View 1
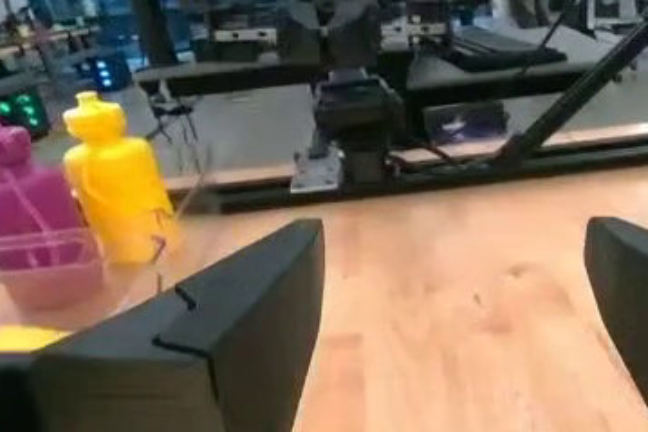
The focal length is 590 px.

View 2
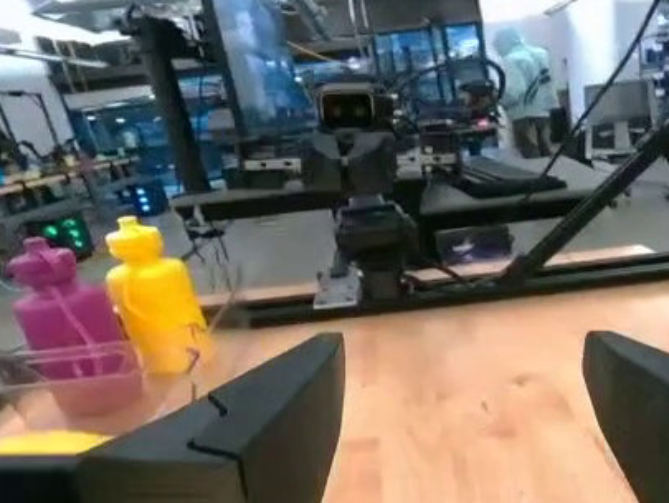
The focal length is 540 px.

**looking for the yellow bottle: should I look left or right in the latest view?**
left

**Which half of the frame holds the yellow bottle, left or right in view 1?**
left

